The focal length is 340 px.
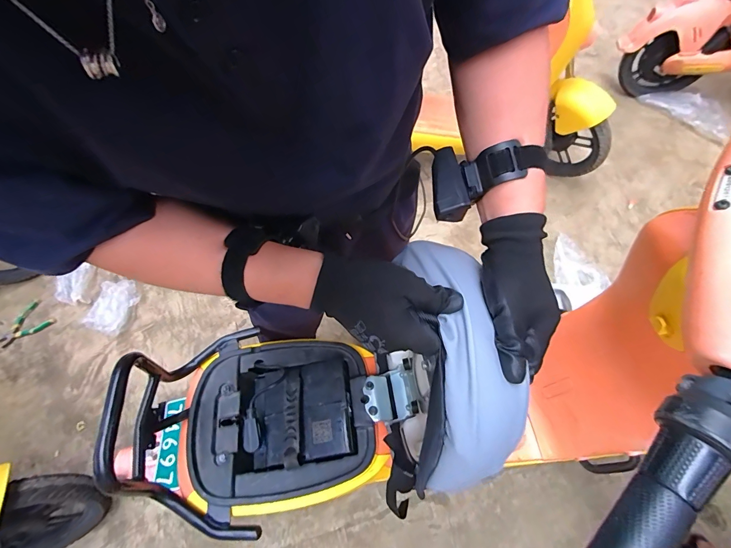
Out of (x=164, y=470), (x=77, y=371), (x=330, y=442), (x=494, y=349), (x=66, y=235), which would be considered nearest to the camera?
(x=66, y=235)

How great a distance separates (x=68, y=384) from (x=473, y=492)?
1.528m

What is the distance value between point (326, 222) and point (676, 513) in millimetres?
367

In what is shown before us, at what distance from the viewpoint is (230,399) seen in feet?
1.998

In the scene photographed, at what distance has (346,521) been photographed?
1.048 metres

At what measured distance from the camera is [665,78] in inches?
67.11

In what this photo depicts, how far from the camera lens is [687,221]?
42.5 cm

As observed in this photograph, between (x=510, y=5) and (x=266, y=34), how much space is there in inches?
7.27

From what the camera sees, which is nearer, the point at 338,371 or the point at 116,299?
the point at 338,371

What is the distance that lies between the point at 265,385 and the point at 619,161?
1.981 metres

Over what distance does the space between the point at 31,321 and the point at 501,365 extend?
74.42 inches

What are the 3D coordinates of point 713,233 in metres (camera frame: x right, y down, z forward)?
(0.283, -0.033, 0.277)

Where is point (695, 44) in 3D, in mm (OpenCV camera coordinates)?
(1519, -1058, 1561)

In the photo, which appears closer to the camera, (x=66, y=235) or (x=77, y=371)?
(x=66, y=235)

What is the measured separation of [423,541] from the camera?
102.8 centimetres

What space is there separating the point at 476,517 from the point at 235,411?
897 mm

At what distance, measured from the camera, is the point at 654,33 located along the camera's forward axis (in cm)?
164.2

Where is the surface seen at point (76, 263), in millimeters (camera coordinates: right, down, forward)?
(-240, -9, 282)

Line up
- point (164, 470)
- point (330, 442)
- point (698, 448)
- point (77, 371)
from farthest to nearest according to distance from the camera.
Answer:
point (77, 371), point (164, 470), point (330, 442), point (698, 448)

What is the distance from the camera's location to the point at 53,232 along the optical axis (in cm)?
25.1

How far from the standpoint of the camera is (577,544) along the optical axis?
0.996m

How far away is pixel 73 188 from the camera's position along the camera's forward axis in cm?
22.5

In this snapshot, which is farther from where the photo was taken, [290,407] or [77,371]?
[77,371]
